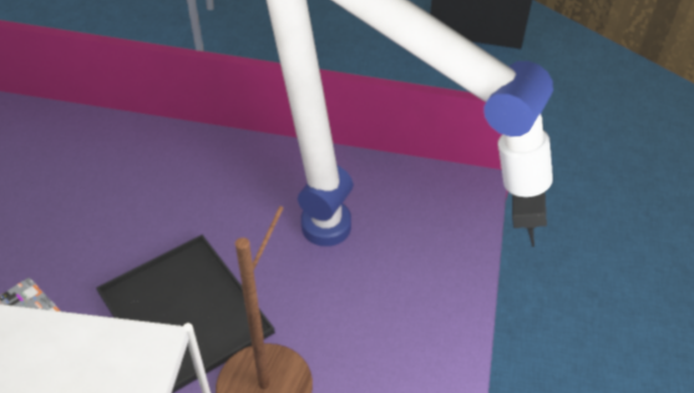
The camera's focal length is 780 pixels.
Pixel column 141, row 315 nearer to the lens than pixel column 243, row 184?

Yes

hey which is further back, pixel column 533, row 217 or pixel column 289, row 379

Pixel column 289, row 379

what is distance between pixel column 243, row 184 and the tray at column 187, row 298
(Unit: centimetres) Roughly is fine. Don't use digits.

Twenty-eight centimetres

